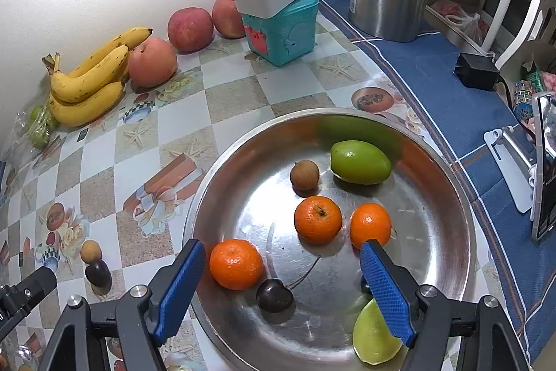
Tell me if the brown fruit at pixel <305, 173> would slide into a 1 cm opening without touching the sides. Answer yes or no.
no

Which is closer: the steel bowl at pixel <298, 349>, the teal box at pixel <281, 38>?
steel bowl

